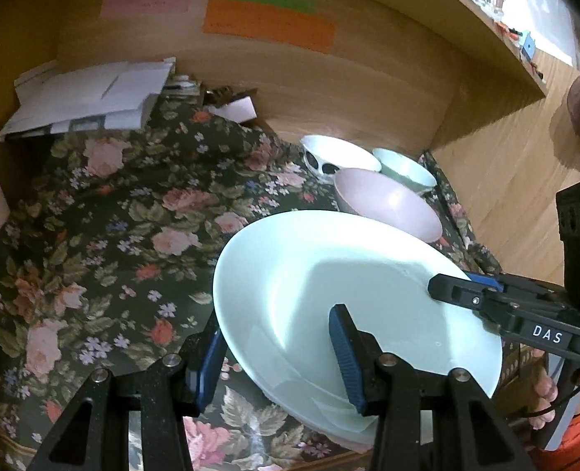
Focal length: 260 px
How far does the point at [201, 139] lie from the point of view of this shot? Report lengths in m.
0.289
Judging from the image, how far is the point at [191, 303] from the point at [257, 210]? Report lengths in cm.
14.8
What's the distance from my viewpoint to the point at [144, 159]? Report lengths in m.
0.261
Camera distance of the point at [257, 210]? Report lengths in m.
0.306
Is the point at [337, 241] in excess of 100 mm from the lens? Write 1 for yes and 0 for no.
1
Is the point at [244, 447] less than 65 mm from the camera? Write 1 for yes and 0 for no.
0
